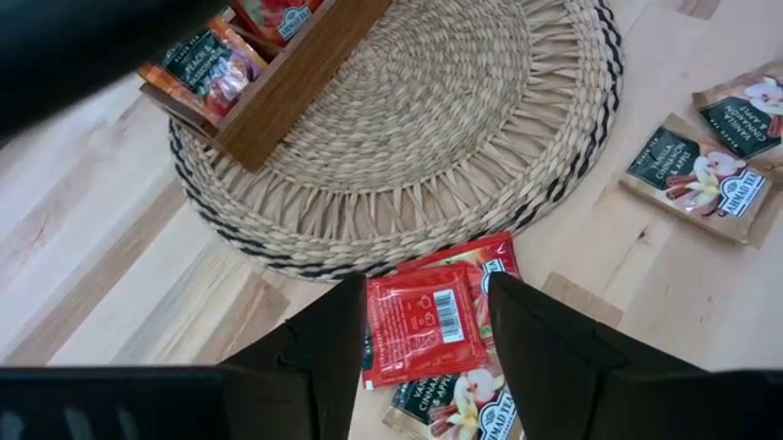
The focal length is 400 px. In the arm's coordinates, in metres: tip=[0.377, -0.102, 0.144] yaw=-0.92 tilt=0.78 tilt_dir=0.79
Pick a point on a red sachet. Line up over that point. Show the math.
Red sachet: pixel (416, 320)
Going straight down, the gripper lands at: (442, 349)
Offset right in the picture ≈ -0.016 m
Offset up in the picture ≈ 0.017 m
Picture right, in the arm's axes = (cos(yaw), sin(yaw)) = (cos(-0.92), sin(-0.92)) = (0.606, -0.796)
Picture up, in the arm's axes = (-sin(yaw), cos(yaw)) = (0.796, 0.606)
Move = offset right × picture right + offset up × picture up = -0.016 × (0.606, -0.796) + 0.017 × (0.796, 0.606) = (0.004, 0.023) m
New position = tip + move = (0.377, -0.102) + (0.004, 0.023) = (0.381, -0.079) m
Length of the move = √(0.004² + 0.023²) = 0.023 m
Already lined up (within 0.02 m)? 0.023 ≥ 0.02, so no
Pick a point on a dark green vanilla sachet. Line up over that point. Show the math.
Dark green vanilla sachet: pixel (459, 397)
Going straight down, the gripper lands at: (442, 349)
Offset right in the picture ≈ 0.008 m
Offset up in the picture ≈ -0.026 m
Picture right, in the arm's axes = (cos(yaw), sin(yaw)) = (cos(-0.92), sin(-0.92)) = (0.606, -0.796)
Picture up, in the arm's axes = (-sin(yaw), cos(yaw)) = (0.796, 0.606)
Move = offset right × picture right + offset up × picture up = 0.008 × (0.606, -0.796) + (-0.026) × (0.796, 0.606) = (-0.016, -0.022) m
New position = tip + move = (0.377, -0.102) + (-0.016, -0.022) = (0.361, -0.124) m
Length of the move = √((-0.016)² + (-0.022)²) = 0.027 m
Already lined up (within 0.02 m)? 0.027 ≥ 0.02, so no
